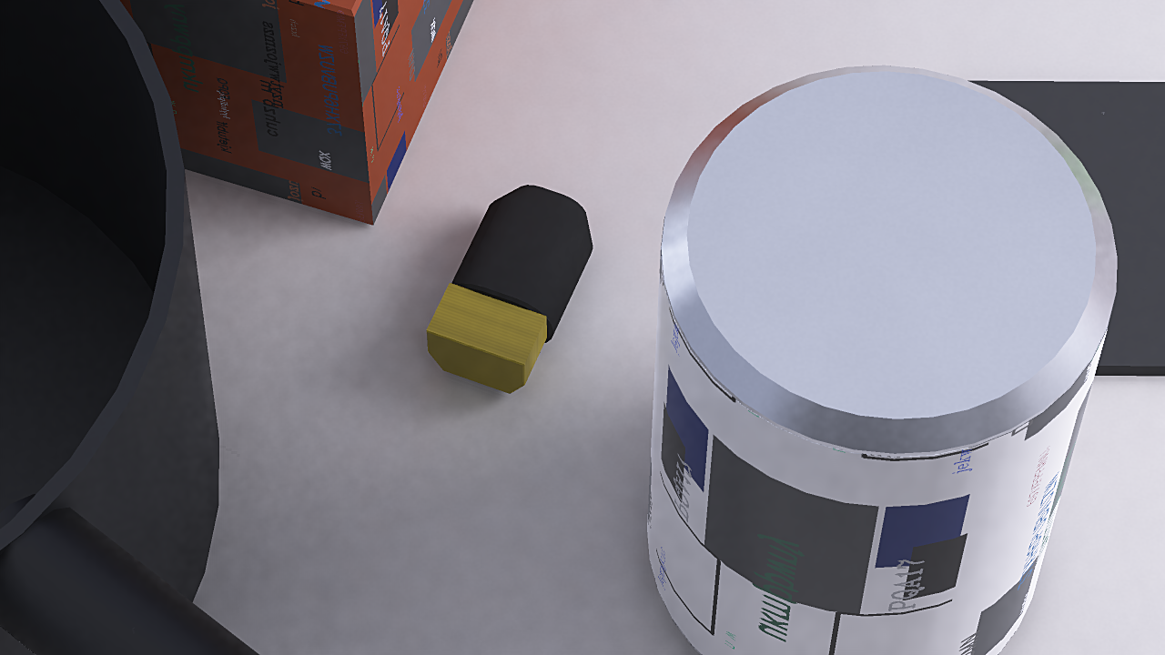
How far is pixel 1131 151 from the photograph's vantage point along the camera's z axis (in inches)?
26.54

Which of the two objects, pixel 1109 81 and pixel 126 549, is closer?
pixel 126 549

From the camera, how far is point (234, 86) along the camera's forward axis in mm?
641

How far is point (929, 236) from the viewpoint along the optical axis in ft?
1.767

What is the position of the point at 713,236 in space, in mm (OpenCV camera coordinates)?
(21, -15, 538)

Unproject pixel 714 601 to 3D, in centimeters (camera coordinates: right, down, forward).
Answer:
(2.3, 4.9, 59.4)

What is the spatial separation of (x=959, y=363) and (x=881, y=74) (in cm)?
5.6

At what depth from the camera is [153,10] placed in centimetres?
62.8

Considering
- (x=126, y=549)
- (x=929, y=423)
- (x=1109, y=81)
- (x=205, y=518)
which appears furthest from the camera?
(x=1109, y=81)

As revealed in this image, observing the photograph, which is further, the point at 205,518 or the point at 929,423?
the point at 205,518

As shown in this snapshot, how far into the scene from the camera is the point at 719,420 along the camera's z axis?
540 mm

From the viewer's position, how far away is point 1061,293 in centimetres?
53.3

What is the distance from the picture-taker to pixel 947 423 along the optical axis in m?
0.523

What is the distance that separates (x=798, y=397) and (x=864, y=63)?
180 mm

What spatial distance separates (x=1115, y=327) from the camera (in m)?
0.653

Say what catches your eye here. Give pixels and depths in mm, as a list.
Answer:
- can (870, 367): 526 mm

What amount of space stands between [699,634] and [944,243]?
10.7 centimetres

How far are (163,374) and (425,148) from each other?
136mm
